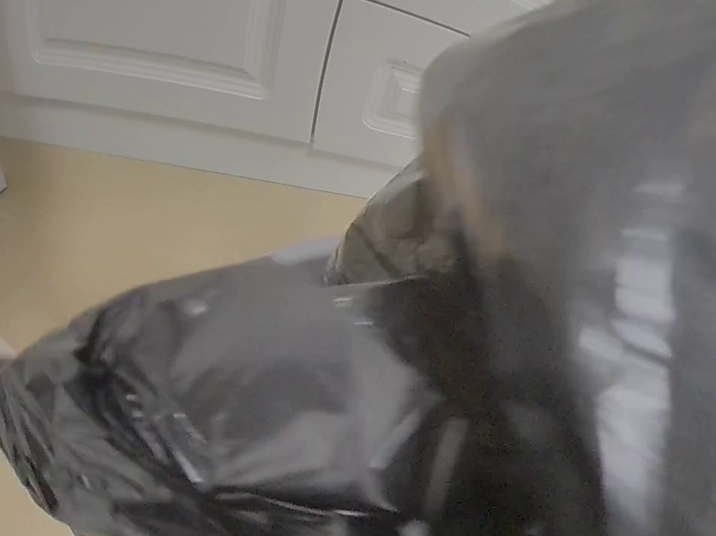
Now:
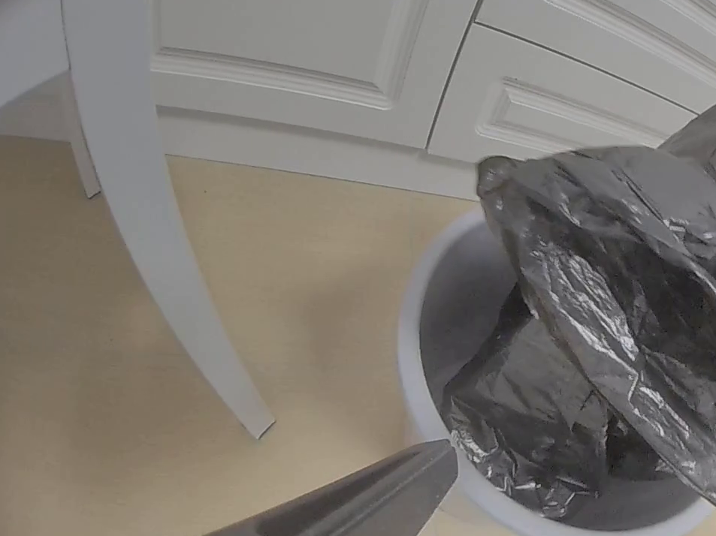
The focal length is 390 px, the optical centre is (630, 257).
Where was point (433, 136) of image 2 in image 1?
[316, 128]
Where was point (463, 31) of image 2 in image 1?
[335, 5]
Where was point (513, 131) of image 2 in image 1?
[406, 124]
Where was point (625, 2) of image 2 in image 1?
out of view
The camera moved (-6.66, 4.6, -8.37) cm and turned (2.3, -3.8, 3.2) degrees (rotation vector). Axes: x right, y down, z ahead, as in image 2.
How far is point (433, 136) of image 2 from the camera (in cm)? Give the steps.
Match in image 1: (316, 128)
Lens distortion: too large to triangulate
Depth ≈ 43.1 cm
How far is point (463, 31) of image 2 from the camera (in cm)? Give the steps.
Match in image 1: (335, 5)
Lens distortion: too large to triangulate
Depth ≈ 34.3 cm
